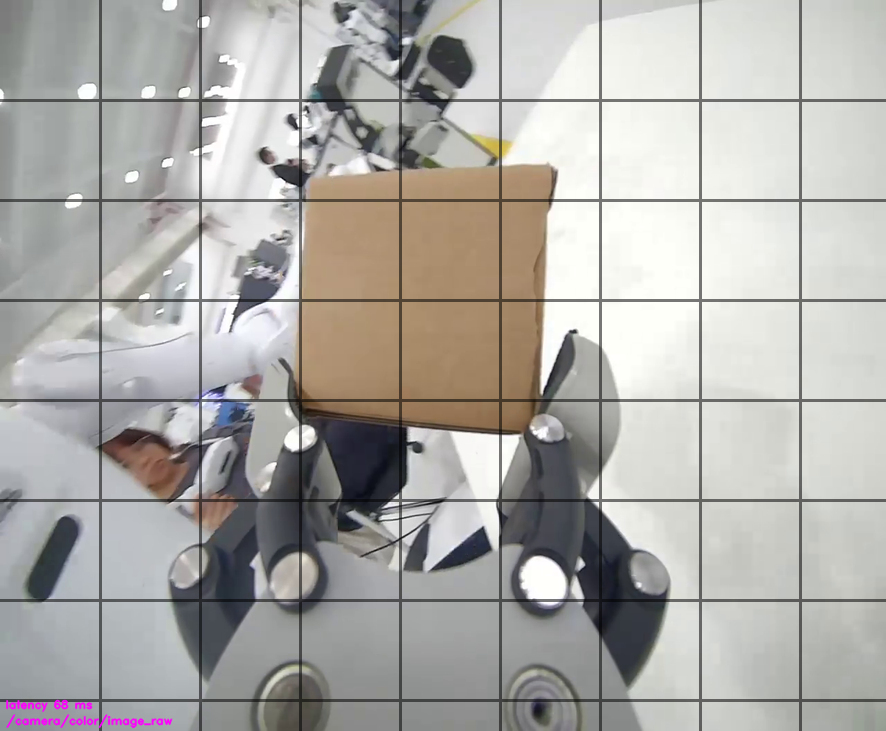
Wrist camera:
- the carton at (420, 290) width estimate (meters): 0.08
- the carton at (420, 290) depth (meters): 0.10
